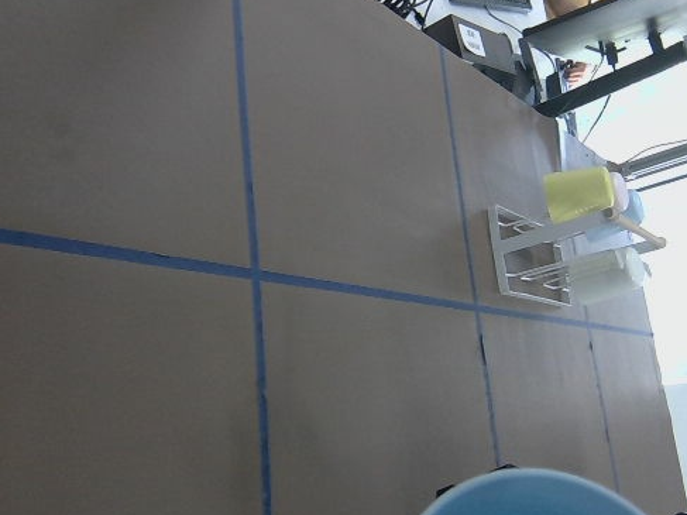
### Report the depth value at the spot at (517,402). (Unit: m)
0.892m

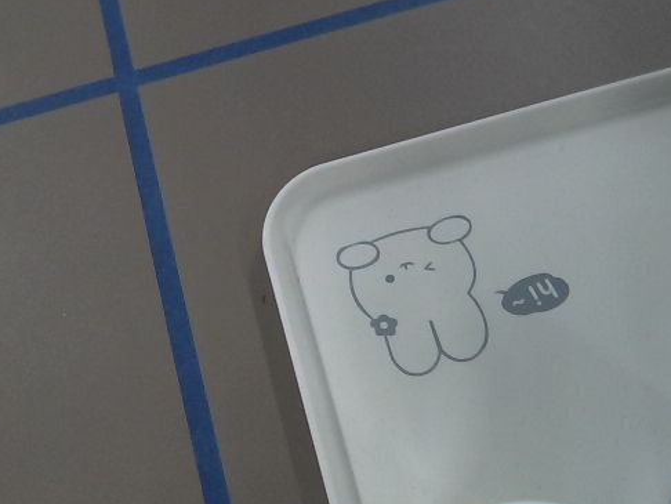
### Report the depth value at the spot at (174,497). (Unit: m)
0.247m

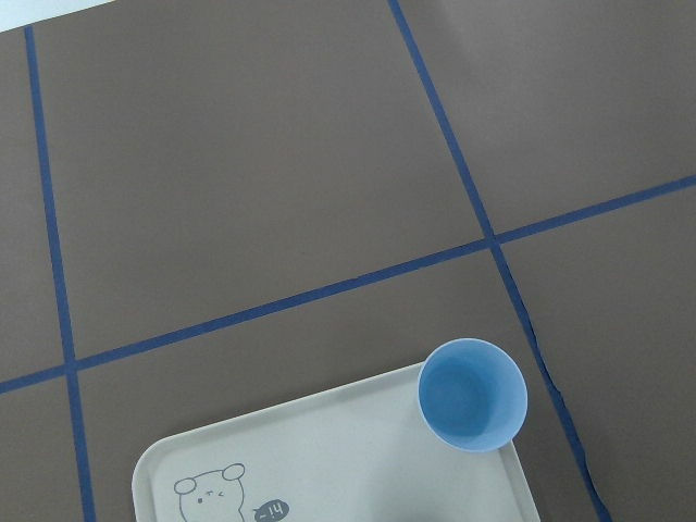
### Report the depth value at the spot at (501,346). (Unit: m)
0.445m

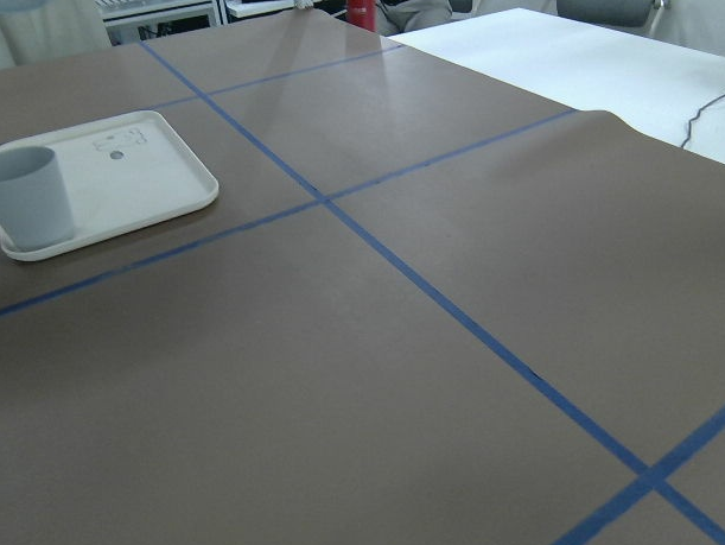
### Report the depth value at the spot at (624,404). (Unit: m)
0.365m

